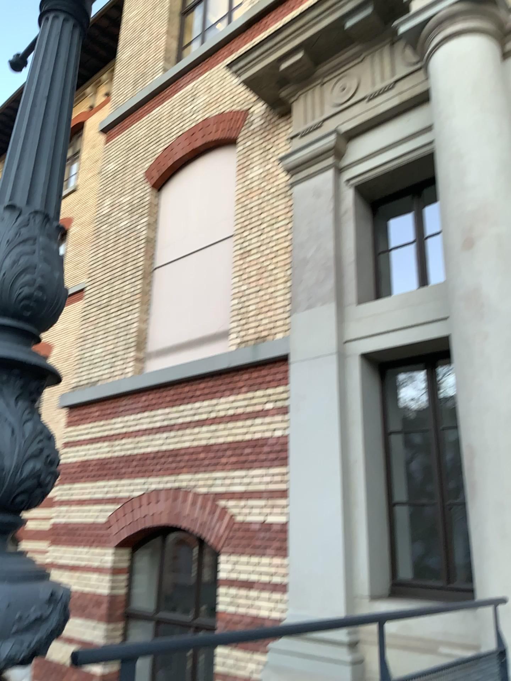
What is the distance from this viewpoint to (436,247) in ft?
15.8

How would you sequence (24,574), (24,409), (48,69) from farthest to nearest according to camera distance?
1. (48,69)
2. (24,409)
3. (24,574)

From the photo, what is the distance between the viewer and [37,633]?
3.08 feet

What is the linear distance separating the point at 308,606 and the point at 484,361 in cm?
247

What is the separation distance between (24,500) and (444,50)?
441 centimetres

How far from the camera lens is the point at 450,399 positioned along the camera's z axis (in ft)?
15.4

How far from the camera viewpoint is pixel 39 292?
1.16 meters

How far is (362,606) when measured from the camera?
427 cm

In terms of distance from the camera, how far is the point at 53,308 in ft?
3.99

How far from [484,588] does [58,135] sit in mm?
2996

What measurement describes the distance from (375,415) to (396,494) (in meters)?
0.68

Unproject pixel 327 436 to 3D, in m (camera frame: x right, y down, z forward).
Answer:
(0.62, 0.88, 4.85)

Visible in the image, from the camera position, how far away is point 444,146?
13.1 feet

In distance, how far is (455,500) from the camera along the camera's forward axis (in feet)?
14.5

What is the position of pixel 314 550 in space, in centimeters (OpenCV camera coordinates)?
(48, 176, 458)

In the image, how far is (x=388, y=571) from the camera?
455 centimetres

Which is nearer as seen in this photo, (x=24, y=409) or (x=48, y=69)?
(x=24, y=409)

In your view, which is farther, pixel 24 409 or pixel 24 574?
pixel 24 409

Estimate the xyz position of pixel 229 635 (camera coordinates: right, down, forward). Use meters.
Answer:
(-0.06, 0.72, 1.36)

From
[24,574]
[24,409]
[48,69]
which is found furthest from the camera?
[48,69]

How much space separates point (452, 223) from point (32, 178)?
10.2 feet

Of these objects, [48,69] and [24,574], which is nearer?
[24,574]

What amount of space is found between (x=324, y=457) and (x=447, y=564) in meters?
1.22
